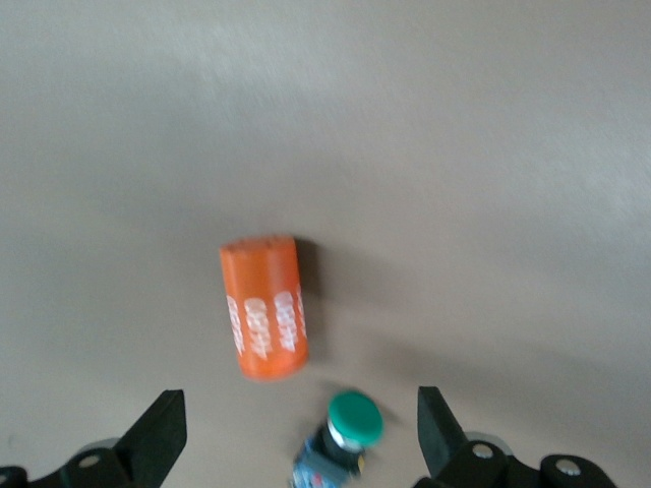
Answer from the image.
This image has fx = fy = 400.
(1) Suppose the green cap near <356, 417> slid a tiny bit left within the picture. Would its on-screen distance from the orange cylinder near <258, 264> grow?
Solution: no
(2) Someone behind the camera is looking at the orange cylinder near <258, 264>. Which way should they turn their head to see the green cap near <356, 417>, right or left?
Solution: right
